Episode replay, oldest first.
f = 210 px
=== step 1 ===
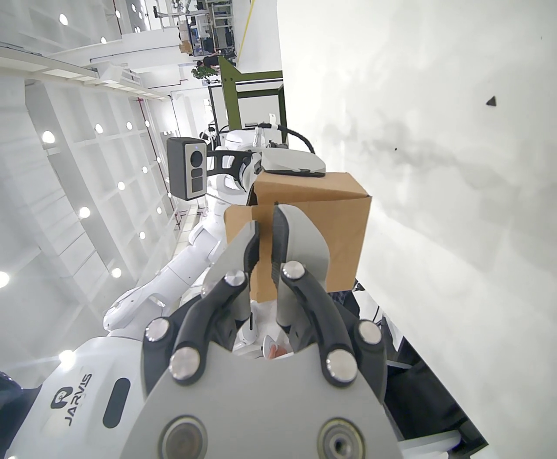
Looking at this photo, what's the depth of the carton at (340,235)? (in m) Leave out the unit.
0.14
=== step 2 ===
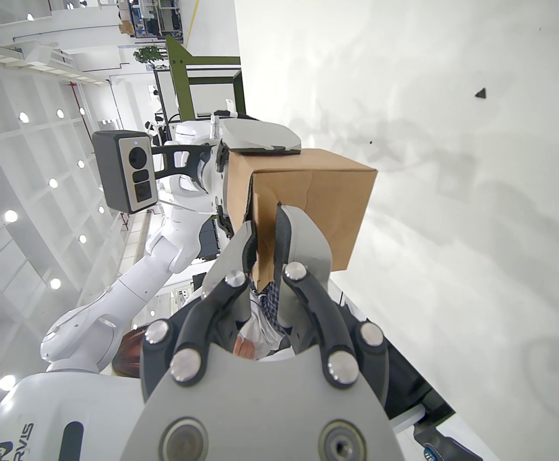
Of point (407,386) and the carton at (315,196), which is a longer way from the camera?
point (407,386)
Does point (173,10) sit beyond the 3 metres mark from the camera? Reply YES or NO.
YES
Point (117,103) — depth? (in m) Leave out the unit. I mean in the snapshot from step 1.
5.08
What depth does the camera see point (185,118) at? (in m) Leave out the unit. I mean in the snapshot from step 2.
0.77
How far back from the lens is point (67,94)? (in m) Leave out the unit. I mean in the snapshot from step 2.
4.70
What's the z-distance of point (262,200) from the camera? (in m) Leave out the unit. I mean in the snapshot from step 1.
0.14
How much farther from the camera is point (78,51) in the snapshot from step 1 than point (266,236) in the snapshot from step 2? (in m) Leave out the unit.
3.45
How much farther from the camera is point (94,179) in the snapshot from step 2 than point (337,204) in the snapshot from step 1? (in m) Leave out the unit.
5.06
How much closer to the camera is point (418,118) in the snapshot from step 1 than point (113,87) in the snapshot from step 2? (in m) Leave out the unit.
4.77
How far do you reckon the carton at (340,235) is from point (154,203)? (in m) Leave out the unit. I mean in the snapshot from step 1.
6.89
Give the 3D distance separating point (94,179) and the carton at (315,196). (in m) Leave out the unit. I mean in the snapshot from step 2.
7.03
